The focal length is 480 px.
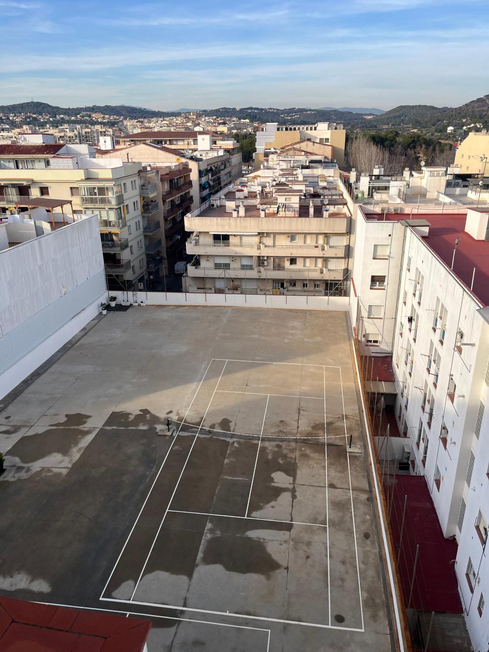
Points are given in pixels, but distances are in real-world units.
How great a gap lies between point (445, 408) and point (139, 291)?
2963 centimetres

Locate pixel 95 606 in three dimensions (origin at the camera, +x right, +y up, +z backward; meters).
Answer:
(-4.56, -8.57, -14.76)

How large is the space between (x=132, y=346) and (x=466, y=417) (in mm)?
22672

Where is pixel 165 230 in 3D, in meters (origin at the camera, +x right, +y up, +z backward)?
(-9.62, 11.61, -59.03)

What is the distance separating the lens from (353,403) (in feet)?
84.6

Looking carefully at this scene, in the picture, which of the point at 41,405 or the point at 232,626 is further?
the point at 41,405

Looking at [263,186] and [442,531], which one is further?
[263,186]

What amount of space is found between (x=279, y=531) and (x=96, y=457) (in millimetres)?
8985

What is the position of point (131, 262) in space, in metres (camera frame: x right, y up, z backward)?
(-11.44, 6.39, -48.94)

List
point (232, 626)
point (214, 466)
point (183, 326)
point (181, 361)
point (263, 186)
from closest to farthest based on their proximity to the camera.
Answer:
1. point (232, 626)
2. point (214, 466)
3. point (181, 361)
4. point (183, 326)
5. point (263, 186)

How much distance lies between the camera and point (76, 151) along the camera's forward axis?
55.2 metres

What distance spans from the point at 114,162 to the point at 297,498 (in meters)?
43.3

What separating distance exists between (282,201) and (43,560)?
36.6 metres

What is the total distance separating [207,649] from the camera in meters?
13.6

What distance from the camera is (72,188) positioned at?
45938 millimetres

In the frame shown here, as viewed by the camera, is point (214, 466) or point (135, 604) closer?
point (135, 604)

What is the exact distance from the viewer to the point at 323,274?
44.1 m

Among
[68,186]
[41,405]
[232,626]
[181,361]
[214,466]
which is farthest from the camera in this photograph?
[68,186]

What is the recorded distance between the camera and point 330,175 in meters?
67.9

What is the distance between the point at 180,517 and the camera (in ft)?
59.8

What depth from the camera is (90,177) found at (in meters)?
45.8

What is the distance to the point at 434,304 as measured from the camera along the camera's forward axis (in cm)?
2086

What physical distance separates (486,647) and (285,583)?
19.0 feet
